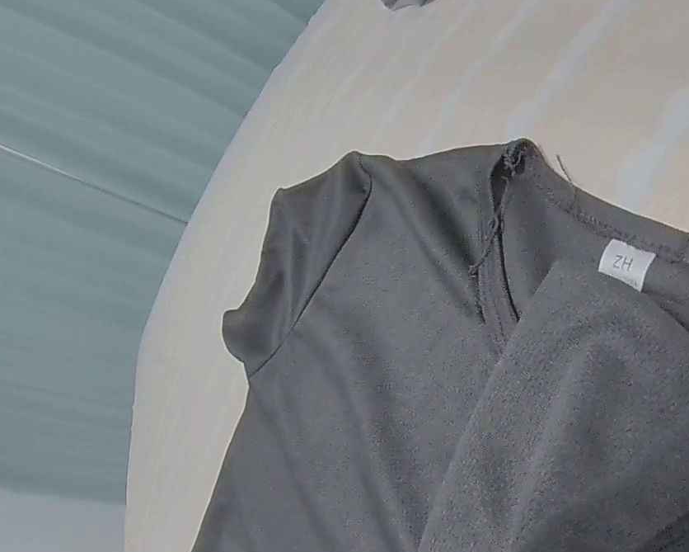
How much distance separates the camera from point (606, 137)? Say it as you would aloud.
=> Fifteen centimetres.
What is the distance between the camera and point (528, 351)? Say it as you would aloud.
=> Twelve centimetres.
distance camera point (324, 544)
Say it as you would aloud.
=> Twenty centimetres.
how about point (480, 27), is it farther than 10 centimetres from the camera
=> Yes.
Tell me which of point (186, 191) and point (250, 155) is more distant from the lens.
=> Point (186, 191).
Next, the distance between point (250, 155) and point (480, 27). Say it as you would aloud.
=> Sixty centimetres.
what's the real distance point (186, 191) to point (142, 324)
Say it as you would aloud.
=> Fifty-eight centimetres.
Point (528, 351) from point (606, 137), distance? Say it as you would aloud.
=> Ten centimetres.
